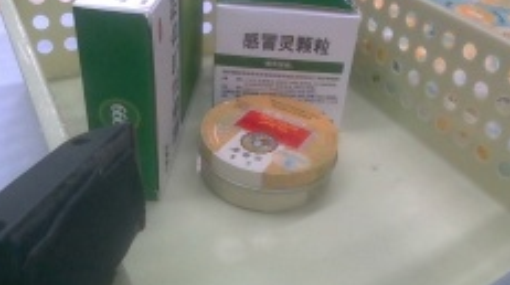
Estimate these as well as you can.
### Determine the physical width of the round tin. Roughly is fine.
about 65 millimetres

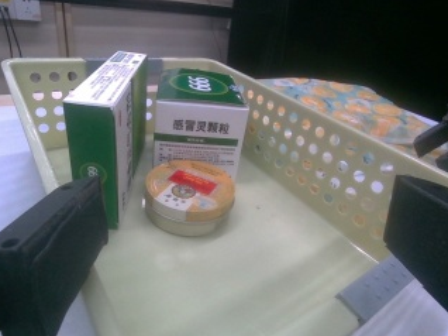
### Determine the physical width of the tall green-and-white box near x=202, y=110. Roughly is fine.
about 73 millimetres

